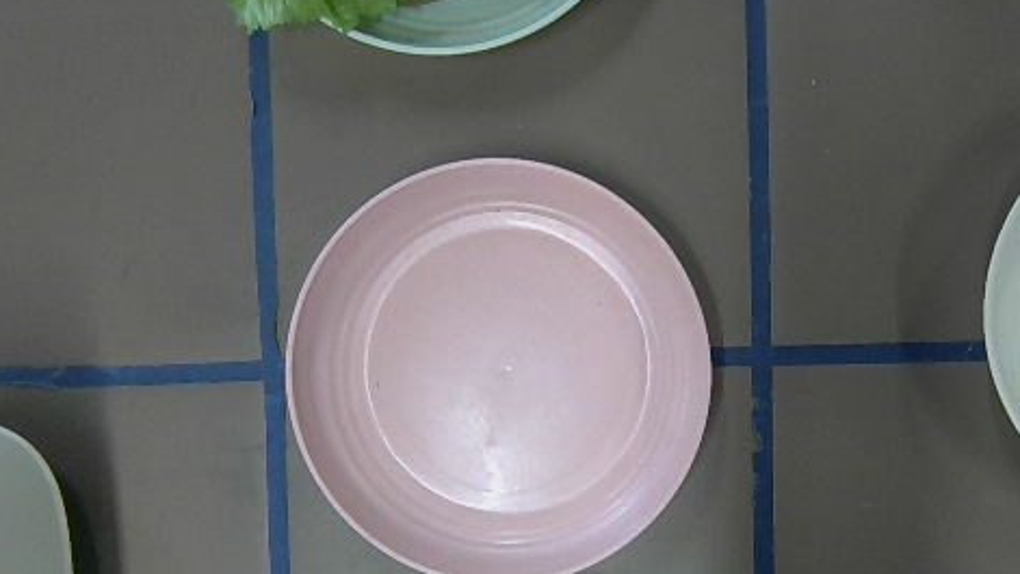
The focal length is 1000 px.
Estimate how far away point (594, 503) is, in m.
0.49
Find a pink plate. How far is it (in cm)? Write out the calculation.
Location: (499, 369)
Edge pixels: (289, 372), (713, 372)
Apparent size = 713 - 289 = 424 px
True size ≈ 20.3 cm
Distance = focal length × true size / apparent size = 1000 × 20.3 / 424 = 47.9 cm
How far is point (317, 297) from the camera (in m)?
0.48
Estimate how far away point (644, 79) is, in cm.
49.1
